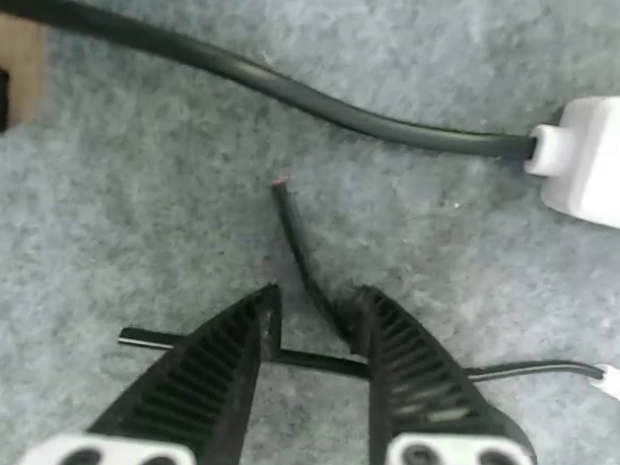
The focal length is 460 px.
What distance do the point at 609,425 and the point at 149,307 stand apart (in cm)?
18.5

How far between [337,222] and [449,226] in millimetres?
36

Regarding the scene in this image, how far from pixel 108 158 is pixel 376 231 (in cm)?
8.2

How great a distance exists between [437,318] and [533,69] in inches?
3.29

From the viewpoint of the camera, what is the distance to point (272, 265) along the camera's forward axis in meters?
0.147

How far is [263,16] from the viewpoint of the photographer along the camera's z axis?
11.9cm

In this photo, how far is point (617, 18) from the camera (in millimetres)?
134

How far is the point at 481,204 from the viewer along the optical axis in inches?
5.82

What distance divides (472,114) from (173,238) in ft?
0.318

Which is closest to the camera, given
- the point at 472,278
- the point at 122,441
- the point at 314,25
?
the point at 122,441

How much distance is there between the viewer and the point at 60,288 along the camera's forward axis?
0.140m

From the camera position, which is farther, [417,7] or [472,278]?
[472,278]

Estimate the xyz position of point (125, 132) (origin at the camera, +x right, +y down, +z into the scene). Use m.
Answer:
(-0.051, -0.028, 0.127)

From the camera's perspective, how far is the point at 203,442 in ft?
0.270

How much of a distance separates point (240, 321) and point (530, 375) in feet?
0.381

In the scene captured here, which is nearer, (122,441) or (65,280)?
(122,441)

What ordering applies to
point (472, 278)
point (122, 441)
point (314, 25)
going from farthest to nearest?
1. point (472, 278)
2. point (314, 25)
3. point (122, 441)

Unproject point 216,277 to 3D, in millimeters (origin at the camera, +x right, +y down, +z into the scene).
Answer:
(-29, 14, 145)

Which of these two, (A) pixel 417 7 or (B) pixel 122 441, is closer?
(B) pixel 122 441

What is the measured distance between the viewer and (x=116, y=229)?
13.6 cm

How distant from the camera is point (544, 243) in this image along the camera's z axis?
0.156 metres

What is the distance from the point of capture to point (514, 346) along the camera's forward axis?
16.8 cm

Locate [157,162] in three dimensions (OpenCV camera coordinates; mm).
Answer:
(-44, -20, 131)
